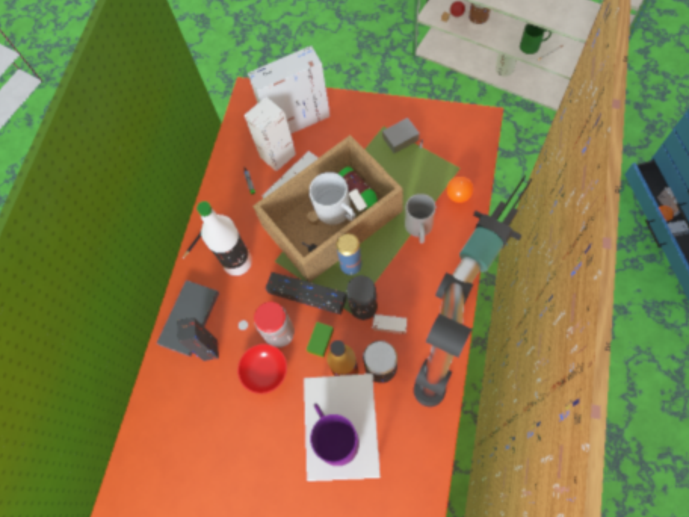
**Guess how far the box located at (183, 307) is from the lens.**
147 cm

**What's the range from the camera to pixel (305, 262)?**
139 cm

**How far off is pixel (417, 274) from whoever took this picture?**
149 cm

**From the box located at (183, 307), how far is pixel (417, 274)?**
58 cm

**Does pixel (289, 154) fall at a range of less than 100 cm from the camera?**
Nope

